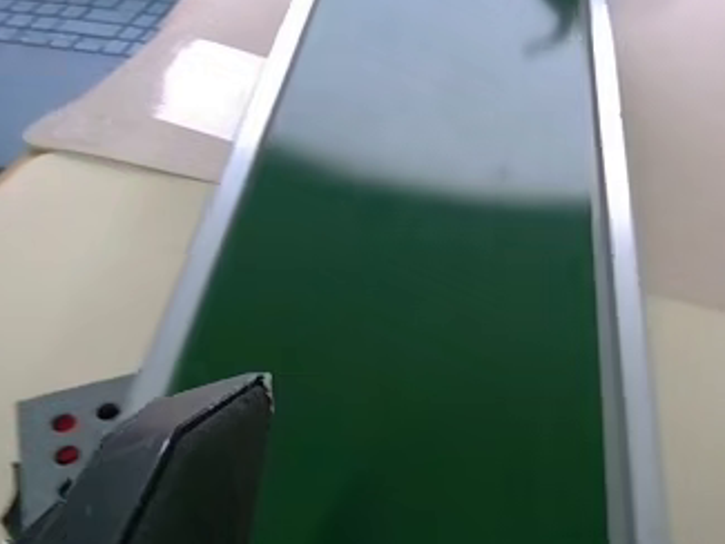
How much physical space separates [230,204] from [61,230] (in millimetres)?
161

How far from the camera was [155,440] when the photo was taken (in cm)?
7.9

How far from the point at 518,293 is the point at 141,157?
0.225m

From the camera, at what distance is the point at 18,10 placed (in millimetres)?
623

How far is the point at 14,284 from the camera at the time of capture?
303 mm

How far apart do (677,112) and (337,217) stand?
227 mm

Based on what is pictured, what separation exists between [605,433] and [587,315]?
26 mm

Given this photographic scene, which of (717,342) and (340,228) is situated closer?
(340,228)

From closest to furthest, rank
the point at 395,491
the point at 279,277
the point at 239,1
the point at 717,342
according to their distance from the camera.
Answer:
the point at 395,491, the point at 279,277, the point at 717,342, the point at 239,1

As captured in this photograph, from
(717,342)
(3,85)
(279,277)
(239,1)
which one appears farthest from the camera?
(3,85)

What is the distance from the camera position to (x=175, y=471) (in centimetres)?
7.6

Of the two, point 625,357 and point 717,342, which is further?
point 717,342

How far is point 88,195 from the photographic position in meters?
0.336

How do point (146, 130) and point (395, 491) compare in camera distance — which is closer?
point (395, 491)

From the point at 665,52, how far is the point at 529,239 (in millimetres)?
256

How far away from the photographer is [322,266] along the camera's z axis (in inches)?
6.47

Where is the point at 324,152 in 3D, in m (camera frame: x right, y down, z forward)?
(-0.007, -0.024, 0.185)

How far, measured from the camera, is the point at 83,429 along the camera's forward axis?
0.656 ft

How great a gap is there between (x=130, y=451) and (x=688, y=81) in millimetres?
344

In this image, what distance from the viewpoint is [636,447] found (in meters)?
0.135

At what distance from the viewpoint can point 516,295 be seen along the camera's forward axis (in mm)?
159

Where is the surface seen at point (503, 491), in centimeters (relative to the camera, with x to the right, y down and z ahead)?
(2.1, 3.4, 13.1)

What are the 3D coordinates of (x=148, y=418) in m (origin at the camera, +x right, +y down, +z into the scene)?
(-0.020, 0.014, 0.085)
